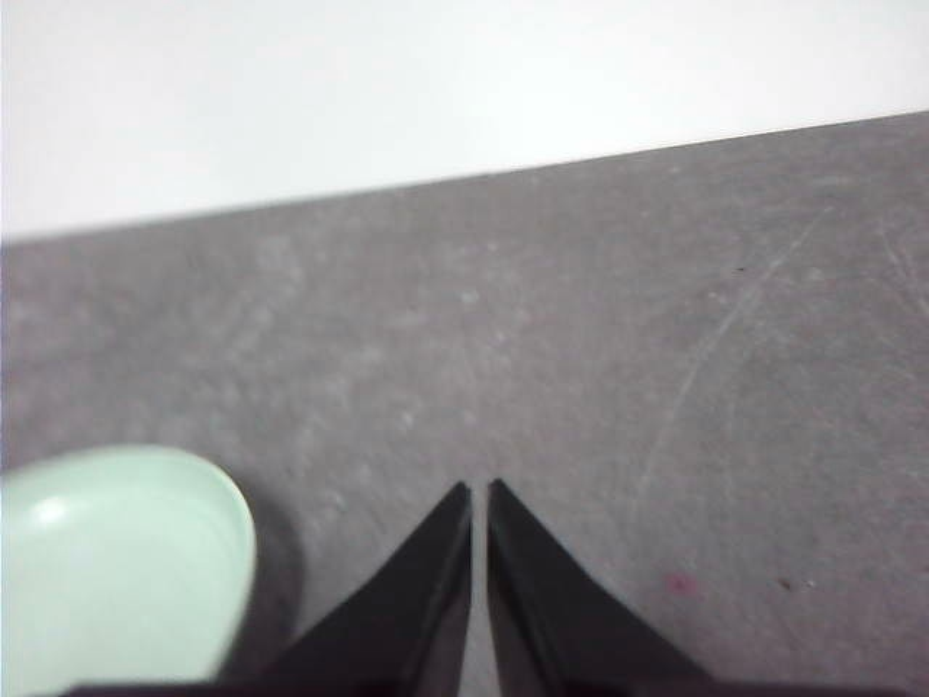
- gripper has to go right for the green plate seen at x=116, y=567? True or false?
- False.
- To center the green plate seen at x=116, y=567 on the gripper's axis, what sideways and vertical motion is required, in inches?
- The gripper should go 6.5 inches left and 5.2 inches down.
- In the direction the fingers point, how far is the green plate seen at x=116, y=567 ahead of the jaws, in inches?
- 5.6 inches from the fingertips.
